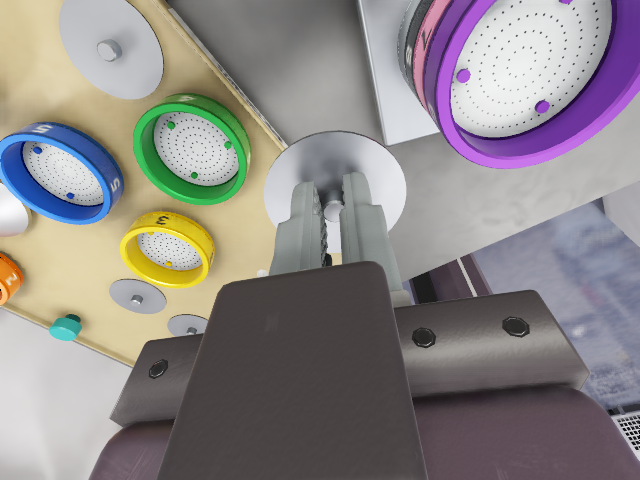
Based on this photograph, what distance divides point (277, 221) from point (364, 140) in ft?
0.201

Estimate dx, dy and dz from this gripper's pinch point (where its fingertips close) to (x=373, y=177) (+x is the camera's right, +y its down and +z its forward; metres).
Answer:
(0.019, -0.011, -0.005)

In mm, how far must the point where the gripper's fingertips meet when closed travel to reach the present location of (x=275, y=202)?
30

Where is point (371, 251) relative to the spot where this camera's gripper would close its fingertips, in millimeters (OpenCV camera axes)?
(10, 22, -54)

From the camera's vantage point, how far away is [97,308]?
1.453ft

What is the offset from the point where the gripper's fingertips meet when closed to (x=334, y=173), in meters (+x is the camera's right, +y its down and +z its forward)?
(0.000, -0.013, -0.006)

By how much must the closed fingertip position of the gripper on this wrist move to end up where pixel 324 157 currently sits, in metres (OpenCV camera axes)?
(-0.005, -0.019, -0.011)

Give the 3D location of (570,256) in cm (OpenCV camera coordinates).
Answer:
(115.0, 7.6, 147.3)

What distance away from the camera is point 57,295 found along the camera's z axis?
0.425 meters

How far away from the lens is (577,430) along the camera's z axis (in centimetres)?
4.8

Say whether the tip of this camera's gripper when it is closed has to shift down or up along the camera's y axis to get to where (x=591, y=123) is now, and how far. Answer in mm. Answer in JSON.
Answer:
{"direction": "up", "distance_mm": 36}

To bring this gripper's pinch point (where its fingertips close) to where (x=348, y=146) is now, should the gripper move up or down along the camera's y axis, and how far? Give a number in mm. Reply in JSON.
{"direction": "up", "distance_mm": 23}

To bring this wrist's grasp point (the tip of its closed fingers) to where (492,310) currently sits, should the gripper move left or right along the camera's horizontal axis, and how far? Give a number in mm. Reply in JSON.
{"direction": "right", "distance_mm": 29}

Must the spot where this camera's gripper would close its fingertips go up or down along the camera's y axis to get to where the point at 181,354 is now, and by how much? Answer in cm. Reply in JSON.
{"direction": "down", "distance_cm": 4.6}

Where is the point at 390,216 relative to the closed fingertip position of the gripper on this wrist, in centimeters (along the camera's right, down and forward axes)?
(3.0, 0.6, 1.0)

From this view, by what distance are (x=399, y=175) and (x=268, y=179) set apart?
0.062 metres

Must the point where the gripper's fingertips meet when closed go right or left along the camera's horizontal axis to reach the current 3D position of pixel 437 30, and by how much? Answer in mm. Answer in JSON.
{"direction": "right", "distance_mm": 46}

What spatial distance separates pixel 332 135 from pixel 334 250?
68 mm

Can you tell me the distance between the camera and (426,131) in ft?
0.849

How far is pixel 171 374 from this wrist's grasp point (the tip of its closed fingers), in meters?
0.105
